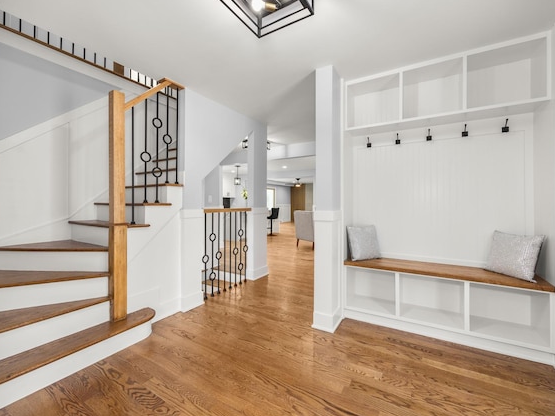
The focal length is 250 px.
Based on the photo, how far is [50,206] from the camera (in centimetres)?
251

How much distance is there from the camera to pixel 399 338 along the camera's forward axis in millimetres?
2108

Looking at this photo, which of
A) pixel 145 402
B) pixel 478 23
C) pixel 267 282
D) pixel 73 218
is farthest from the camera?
pixel 267 282

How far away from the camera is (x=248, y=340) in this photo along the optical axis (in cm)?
204

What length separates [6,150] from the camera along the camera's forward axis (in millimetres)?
2211

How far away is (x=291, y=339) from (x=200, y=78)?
2555mm

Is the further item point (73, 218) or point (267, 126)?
point (267, 126)

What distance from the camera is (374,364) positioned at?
176 centimetres

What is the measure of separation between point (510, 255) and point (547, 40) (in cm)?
156

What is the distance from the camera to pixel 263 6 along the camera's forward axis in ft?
4.80

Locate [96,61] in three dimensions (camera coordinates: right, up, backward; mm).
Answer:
(-2040, 1651, -2821)

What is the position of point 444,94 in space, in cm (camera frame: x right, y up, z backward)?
(154, 105, -232)

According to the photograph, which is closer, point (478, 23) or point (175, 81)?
point (478, 23)

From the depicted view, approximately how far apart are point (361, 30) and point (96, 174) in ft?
9.91

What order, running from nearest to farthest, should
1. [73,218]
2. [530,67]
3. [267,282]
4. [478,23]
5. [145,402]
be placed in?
[145,402] → [478,23] → [530,67] → [73,218] → [267,282]

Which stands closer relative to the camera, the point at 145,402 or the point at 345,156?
the point at 145,402

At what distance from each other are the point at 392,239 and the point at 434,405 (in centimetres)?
146

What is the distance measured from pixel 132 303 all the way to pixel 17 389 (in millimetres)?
819

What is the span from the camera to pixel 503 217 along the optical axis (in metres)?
2.14

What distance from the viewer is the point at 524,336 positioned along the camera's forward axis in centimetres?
189

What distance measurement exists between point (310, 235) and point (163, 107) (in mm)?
4086

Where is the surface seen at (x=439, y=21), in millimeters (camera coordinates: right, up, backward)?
(1087, 1251, -1683)

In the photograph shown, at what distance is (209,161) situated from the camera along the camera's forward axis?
294 centimetres
